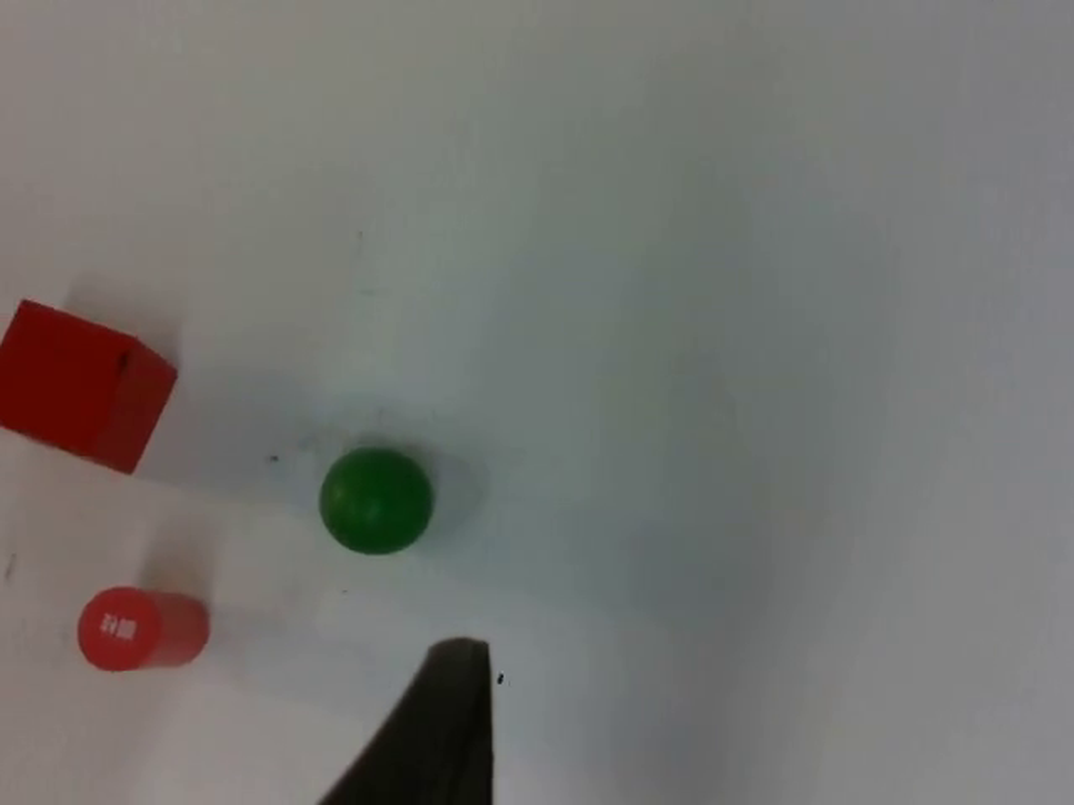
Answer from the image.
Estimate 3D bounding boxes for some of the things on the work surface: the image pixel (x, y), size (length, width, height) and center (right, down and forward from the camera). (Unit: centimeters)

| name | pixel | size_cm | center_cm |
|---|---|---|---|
| red cylinder | [121, 628] | [3.1, 2.7, 5.9] | [-14.4, 8.7, 38.3] |

